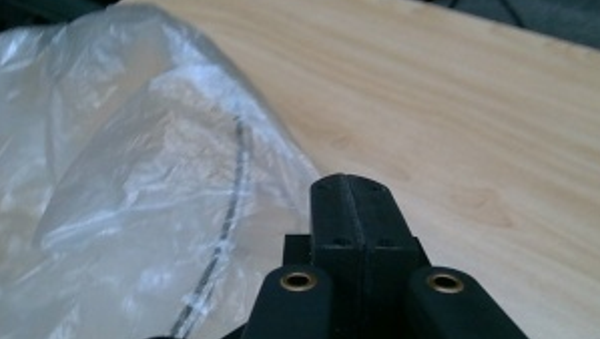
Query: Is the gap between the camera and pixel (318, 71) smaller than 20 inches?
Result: yes
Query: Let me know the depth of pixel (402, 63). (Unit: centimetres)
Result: Somewhere near 36 centimetres.
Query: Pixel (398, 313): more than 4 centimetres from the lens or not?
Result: yes
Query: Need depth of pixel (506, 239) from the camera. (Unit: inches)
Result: The camera is 10 inches from pixel (506, 239).
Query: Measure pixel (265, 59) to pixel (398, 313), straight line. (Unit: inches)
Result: About 14 inches.
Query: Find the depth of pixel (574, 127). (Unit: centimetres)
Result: The camera is 28 centimetres from pixel (574, 127).
